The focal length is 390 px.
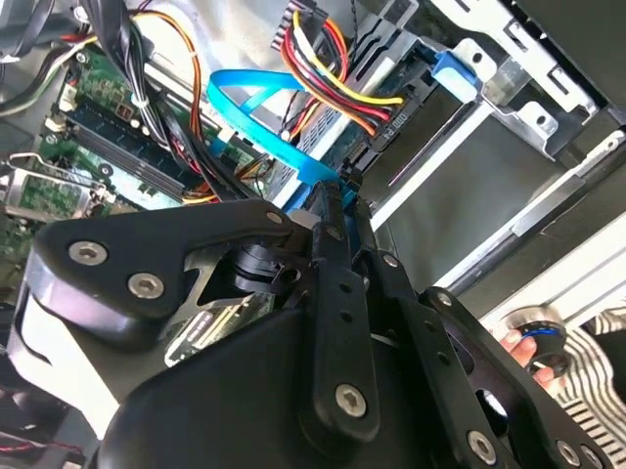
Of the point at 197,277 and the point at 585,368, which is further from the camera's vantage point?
the point at 585,368

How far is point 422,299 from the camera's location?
0.116 m

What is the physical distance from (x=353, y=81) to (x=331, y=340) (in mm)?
142

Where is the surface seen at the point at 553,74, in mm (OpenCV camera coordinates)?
(79, -52, 125)

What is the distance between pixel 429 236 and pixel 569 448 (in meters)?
0.170

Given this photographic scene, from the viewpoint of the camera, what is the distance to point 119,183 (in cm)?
31.8

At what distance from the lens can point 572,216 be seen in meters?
0.148

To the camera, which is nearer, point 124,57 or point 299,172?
point 299,172

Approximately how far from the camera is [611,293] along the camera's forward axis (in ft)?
1.317

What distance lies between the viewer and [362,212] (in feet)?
0.491

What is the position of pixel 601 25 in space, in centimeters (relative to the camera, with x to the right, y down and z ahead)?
(8.6, -6.1, 11.4)

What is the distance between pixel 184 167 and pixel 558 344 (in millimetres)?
391

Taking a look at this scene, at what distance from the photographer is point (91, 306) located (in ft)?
0.208

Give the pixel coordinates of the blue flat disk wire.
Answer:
[255,108]

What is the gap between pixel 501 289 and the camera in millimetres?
169

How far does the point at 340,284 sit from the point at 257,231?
0.028 m

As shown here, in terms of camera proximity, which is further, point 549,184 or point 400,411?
point 549,184

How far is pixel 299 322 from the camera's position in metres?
0.083
